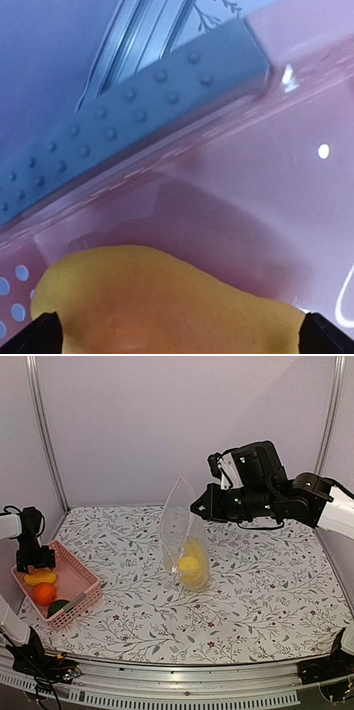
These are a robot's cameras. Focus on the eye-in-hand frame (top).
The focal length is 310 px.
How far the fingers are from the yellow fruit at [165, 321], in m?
0.006m.
